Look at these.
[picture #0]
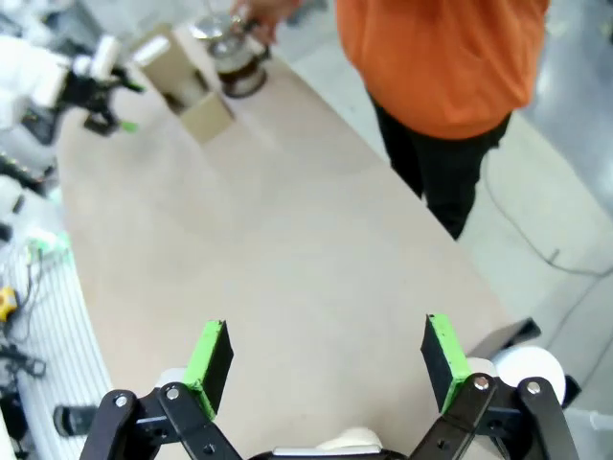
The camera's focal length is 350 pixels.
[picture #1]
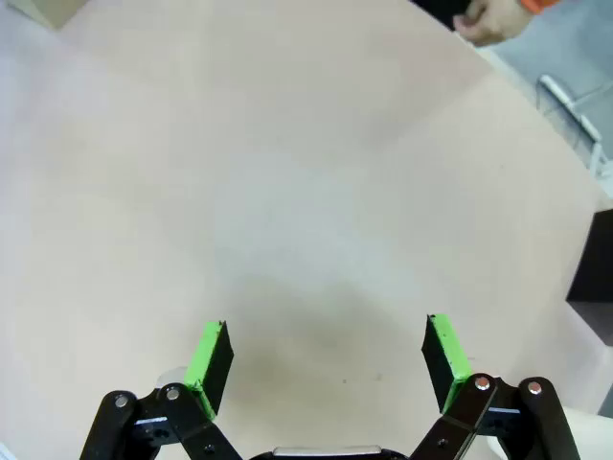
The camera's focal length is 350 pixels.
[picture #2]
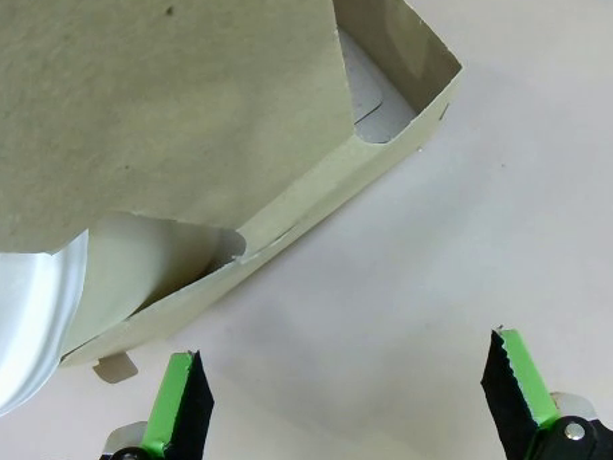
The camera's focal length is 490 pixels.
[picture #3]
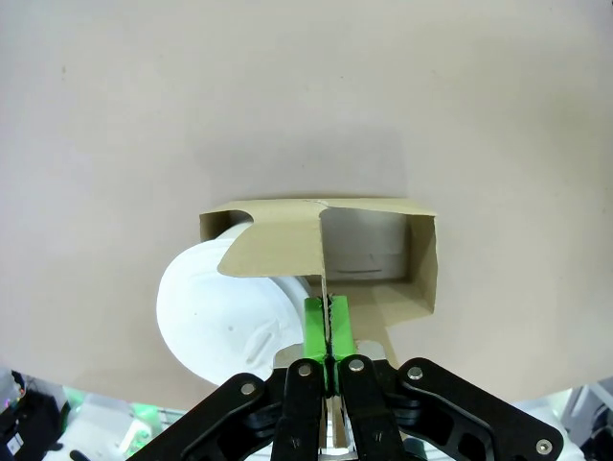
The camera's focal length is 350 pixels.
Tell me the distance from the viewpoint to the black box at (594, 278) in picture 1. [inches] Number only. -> 9.9
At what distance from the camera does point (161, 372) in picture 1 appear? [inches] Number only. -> 9.1
